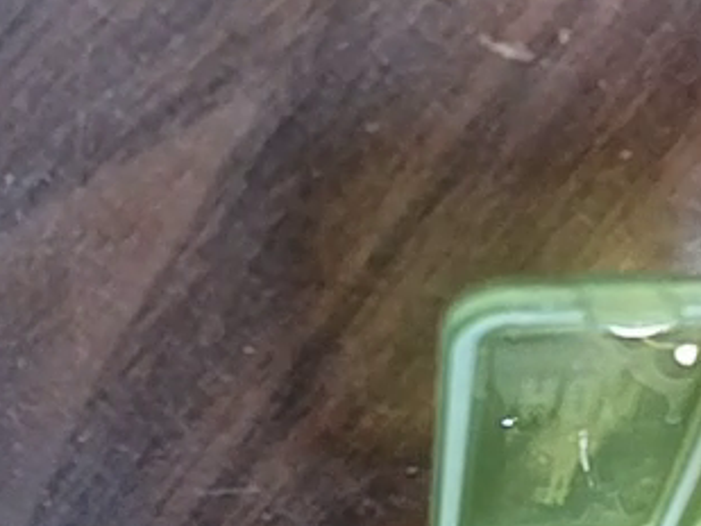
Prompt: I want the one farther from the camera, point (x=150, y=384) or point (x=683, y=472). Use a full sentence.
Response: Of point (x=150, y=384) and point (x=683, y=472), the one sitting further away is point (x=150, y=384).

Prompt: Along the viewing direction, how far away is point (x=144, y=218) (cm)? Use a full sentence.
Response: Relative to the camera, point (x=144, y=218) sits at a depth of 9.5 cm.

Prompt: the depth at point (x=409, y=227) (cm)? Use a full sentence.
Response: From the lens, point (x=409, y=227) is about 9.6 cm away.

Prompt: Depth reading at point (x=200, y=357) (cm)? Use a full sentence.
Response: From the look of it, point (x=200, y=357) is 9.8 cm from the camera.

Prompt: Depth of point (x=352, y=472) from the viewer (cm)? Use a full sentence.
Response: In this image, the depth of point (x=352, y=472) is roughly 10.0 cm.

Prompt: Depth of point (x=307, y=261) from the viewer (cm)? Use a full sentence.
Response: Relative to the camera, point (x=307, y=261) sits at a depth of 9.6 cm.

Prompt: Measure point (x=144, y=218) to point (x=409, y=227), straight line. Give it in cm. Use a full sentence.
Response: distance from point (x=144, y=218) to point (x=409, y=227) is roughly 3.4 cm

